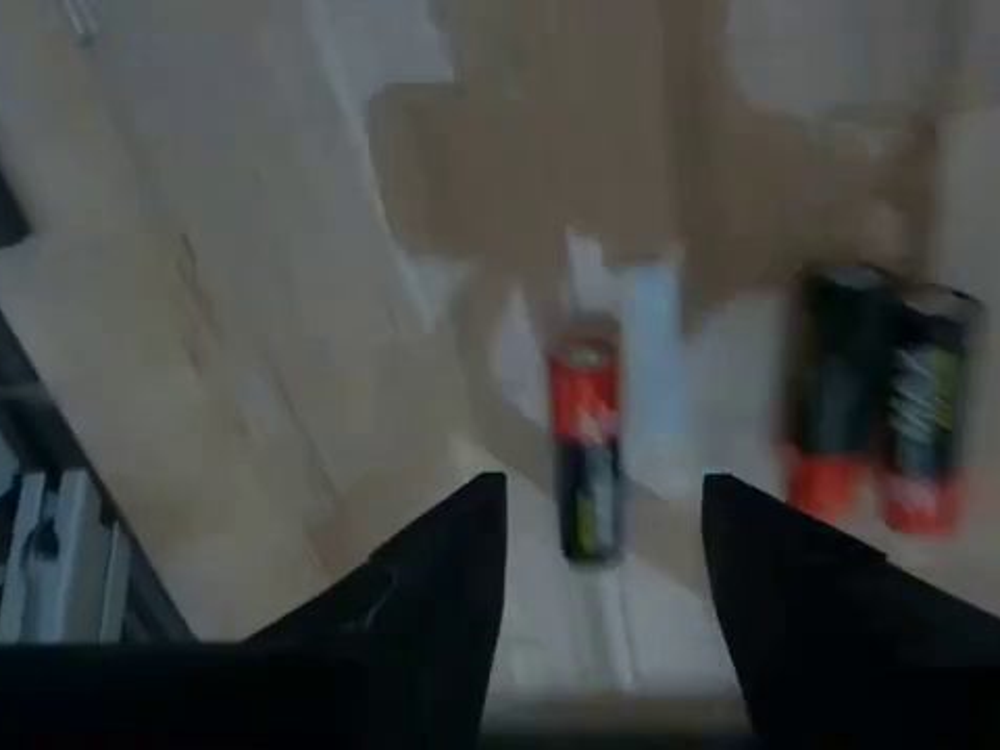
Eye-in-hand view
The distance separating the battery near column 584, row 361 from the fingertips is 2.6 centimeters.
